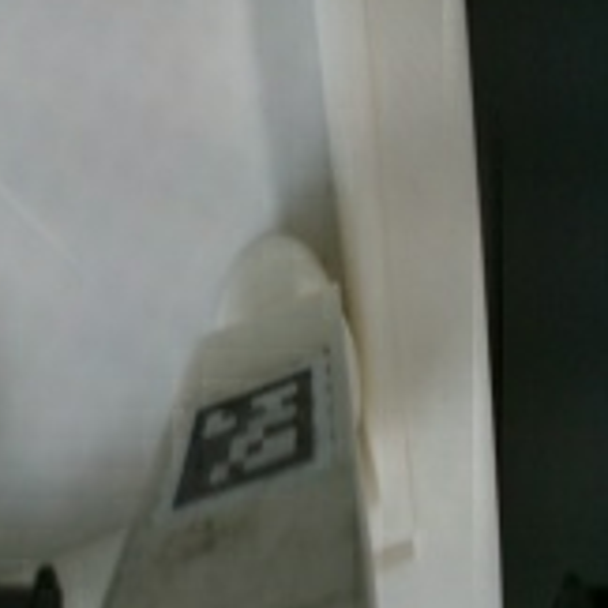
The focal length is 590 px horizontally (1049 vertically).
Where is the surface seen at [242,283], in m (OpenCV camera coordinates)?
(-0.015, -0.003, 0.145)

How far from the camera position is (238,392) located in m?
0.101

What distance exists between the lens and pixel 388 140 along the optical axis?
127 millimetres

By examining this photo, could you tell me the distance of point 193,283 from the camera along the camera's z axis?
150 mm

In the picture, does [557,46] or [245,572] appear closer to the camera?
[245,572]

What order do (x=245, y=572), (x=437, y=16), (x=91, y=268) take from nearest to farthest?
(x=245, y=572), (x=437, y=16), (x=91, y=268)

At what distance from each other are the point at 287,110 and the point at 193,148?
0.94 inches

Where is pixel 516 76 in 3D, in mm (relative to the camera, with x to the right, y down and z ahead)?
(54, -32, 155)

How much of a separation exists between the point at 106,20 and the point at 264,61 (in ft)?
0.124

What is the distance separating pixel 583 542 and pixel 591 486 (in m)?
0.010

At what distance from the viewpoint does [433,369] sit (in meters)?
0.136

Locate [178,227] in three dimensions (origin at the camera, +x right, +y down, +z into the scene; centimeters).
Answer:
(-3.2, -1.1, 14.7)

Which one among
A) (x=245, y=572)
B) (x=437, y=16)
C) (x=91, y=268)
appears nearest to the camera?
(x=245, y=572)

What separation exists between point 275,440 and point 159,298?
0.233 feet

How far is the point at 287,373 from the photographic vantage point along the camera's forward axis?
0.331ft

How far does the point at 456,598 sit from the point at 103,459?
0.091 m

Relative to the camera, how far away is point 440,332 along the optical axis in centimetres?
13.5

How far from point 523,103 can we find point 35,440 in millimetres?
135

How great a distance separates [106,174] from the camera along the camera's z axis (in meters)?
0.143

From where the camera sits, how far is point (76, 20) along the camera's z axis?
0.450 ft

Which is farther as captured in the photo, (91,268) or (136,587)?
(91,268)

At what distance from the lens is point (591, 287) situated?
166 millimetres

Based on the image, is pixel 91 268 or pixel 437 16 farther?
pixel 91 268
